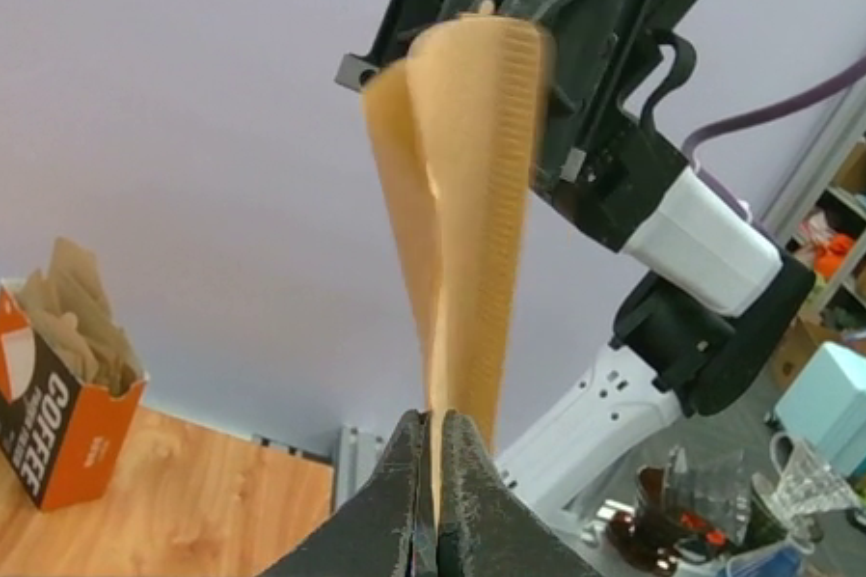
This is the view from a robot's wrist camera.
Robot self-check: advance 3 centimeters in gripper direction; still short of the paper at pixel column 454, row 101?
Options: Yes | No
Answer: Yes
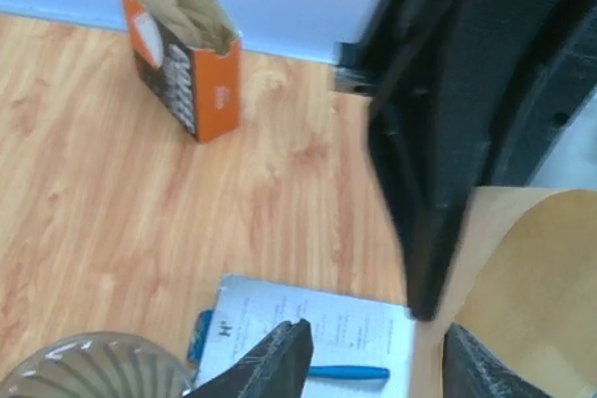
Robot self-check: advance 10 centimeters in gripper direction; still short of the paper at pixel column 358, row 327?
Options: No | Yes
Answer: Yes
